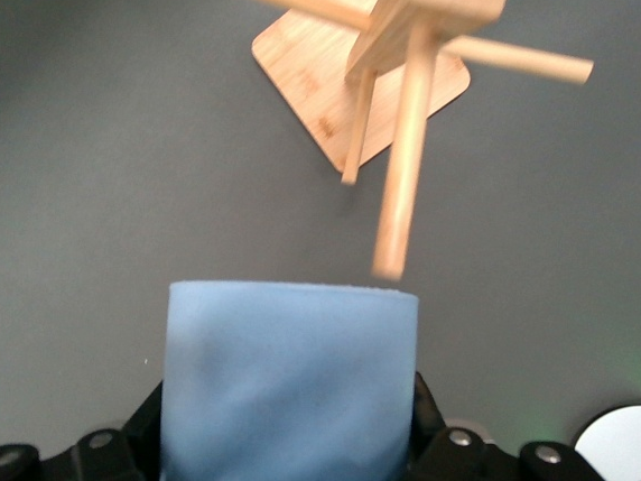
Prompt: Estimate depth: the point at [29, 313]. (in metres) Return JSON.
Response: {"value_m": 0.521}

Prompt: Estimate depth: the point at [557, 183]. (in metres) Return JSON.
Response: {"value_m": 0.478}

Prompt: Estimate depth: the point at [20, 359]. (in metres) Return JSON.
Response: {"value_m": 0.538}

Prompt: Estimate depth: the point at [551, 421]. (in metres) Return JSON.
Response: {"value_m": 0.560}

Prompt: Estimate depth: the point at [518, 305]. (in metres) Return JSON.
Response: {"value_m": 0.517}

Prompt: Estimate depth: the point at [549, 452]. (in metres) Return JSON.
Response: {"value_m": 0.101}

